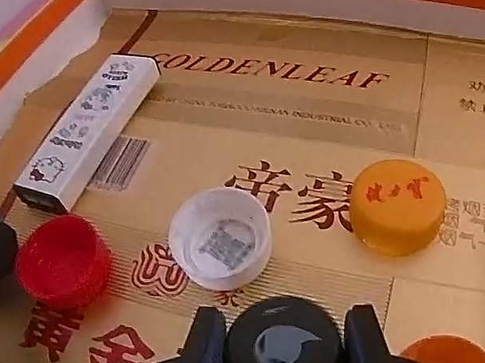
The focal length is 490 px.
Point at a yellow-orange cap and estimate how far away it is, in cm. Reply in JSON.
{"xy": [397, 205], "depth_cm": 14.7}
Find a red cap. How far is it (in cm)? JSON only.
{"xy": [63, 261], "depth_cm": 15.1}
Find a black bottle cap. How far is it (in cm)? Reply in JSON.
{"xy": [287, 356], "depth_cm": 11.4}
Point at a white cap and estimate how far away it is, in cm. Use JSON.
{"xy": [220, 239], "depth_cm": 15.1}
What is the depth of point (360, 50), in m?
0.22
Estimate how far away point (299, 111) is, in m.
0.19
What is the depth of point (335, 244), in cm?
15.4
